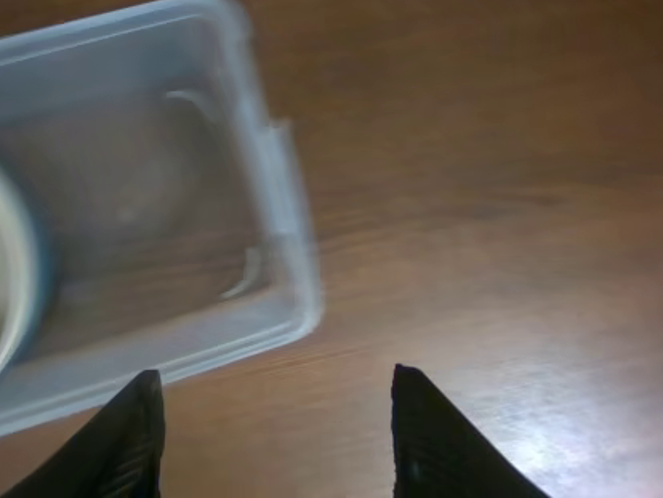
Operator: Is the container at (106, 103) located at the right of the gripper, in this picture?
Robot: no
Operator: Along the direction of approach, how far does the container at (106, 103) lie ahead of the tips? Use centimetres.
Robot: 28.1 centimeters
